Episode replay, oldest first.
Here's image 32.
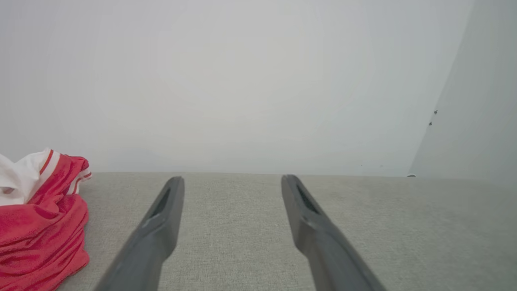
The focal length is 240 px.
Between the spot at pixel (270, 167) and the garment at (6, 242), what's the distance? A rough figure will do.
56 cm.
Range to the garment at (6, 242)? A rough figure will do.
17 cm.
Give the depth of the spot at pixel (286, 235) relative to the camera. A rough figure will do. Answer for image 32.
32 cm.
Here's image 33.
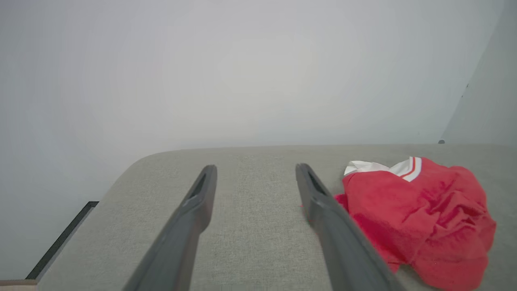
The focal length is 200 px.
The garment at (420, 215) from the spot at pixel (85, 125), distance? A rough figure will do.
81 cm.
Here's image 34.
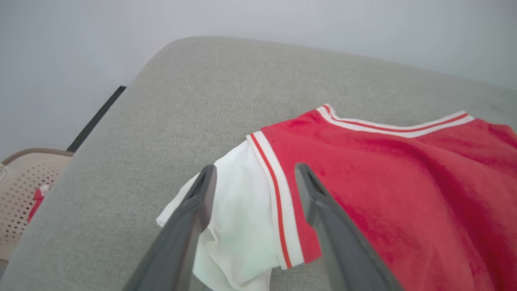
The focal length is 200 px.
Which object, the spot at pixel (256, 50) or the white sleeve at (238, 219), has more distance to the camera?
The spot at pixel (256, 50).
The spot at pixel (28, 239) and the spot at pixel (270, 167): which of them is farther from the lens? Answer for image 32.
The spot at pixel (270, 167).
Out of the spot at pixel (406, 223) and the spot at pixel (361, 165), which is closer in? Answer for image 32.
The spot at pixel (406, 223).
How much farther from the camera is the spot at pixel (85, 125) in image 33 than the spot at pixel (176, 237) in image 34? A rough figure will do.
53 cm.
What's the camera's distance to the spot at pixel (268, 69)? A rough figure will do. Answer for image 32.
58 cm.
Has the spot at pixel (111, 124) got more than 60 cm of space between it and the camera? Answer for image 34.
No.
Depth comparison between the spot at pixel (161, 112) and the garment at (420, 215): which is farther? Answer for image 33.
The spot at pixel (161, 112).
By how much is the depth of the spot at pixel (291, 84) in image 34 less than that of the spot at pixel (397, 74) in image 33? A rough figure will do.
30 cm.
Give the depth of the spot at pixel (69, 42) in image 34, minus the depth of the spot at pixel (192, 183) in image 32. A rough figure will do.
13 cm.
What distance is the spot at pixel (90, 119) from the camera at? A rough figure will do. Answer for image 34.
68 cm.
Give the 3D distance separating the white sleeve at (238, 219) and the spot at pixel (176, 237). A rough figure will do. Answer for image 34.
12 cm.
